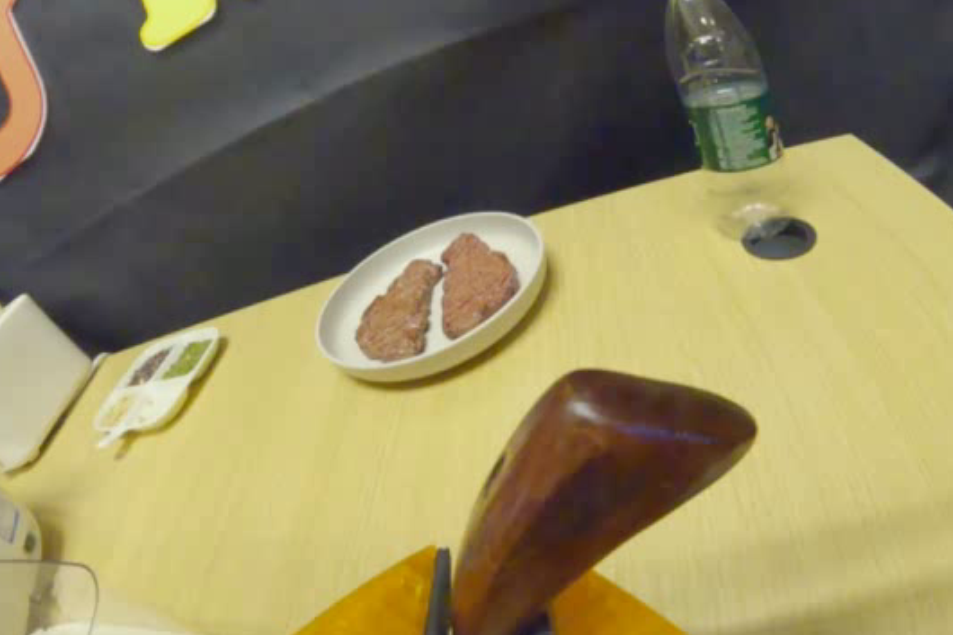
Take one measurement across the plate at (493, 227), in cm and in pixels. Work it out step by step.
True size ~ 19.8 cm
Edge pixels: (323, 354), (542, 244)
Size in pixels = sqrt((542 - 323)**2 + (354 - 244)**2) = 245 px
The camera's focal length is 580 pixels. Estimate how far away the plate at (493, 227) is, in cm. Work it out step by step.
Depth = focal length * true size / size in pixels = 580 * 19.8 / 245 = 46.9 cm
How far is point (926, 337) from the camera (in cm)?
23.7
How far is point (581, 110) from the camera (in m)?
0.548
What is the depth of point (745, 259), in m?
0.352
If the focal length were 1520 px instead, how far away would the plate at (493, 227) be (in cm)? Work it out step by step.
Depth = focal length * true size / size in pixels = 1520 * 19.8 / 245 = 122.8 cm
